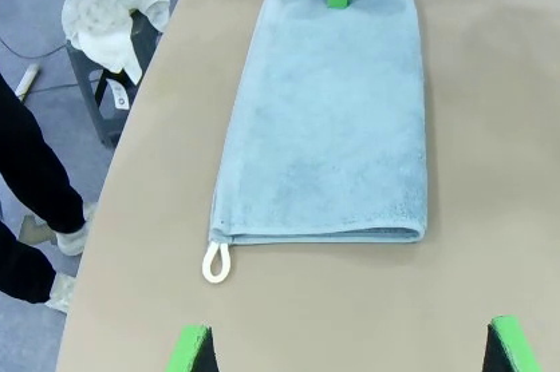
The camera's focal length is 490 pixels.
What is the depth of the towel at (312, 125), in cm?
44.0
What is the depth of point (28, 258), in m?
0.998
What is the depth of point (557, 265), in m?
0.355
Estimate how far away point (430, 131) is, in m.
0.426
